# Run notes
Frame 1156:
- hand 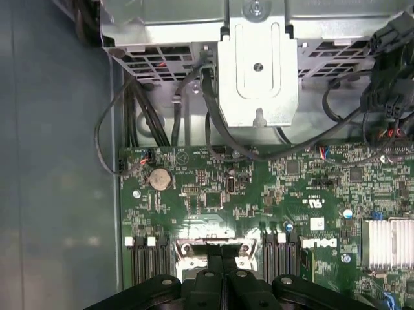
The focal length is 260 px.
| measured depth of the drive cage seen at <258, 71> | 15.8 cm |
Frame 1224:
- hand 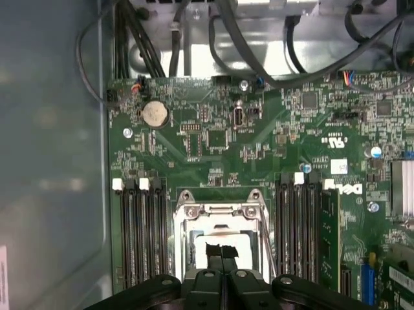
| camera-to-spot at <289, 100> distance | 20.6 cm |
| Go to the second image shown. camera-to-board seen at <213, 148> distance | 20.9 cm |
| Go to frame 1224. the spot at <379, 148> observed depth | 19.7 cm |
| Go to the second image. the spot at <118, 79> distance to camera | 21.1 cm |
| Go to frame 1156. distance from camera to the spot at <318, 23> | 15.8 cm |
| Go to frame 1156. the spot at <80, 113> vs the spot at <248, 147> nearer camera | the spot at <80, 113> |
